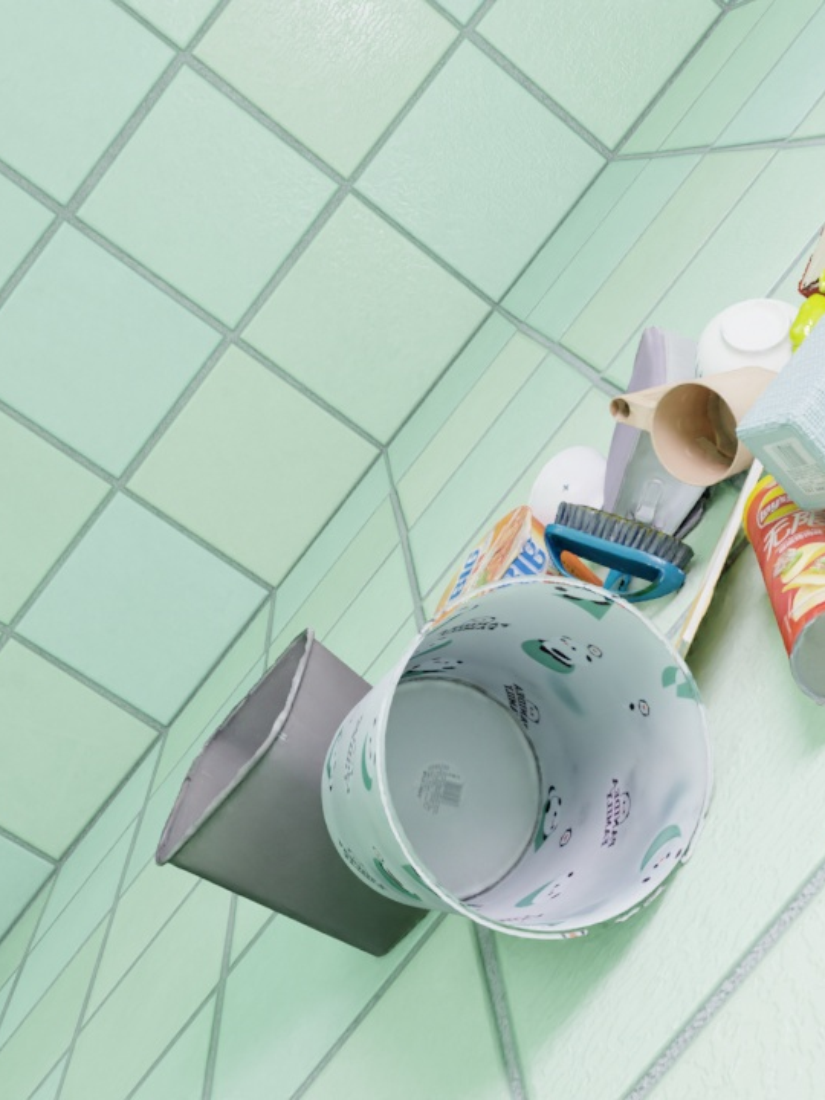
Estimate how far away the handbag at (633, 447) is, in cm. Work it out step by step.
Edge pixels: (693, 342), (640, 521)
True span parallel to the image plane ≈ 17.6 cm
Span in the image = sqrt((693 - 640)^2 + (521 - 342)^2) = 187 px
Focal length ≈ 1400 px
Depth = focal length * true span / span in the image = 1400 * 17.6 / 187 = 131.8 cm
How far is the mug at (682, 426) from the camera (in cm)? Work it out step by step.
Edge pixels: (610, 412), (776, 375)
True span parallel to the image plane ≈ 13.9 cm
Span in the image = sqrt((776 - 610)^2 + (412 - 375)^2) = 170 px
Depth = focal length * true span / span in the image = 1400 * 13.9 / 170 = 114.5 cm
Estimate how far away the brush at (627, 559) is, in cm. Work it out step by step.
Edge pixels: (552, 522), (683, 585)
True span parallel to the image plane ≈ 12.7 cm
Span in the image = sqrt((683 - 552)^2 + (585 - 522)^2) = 145 px
Depth = focal length * true span / span in the image = 1400 * 12.7 / 145 = 122.6 cm
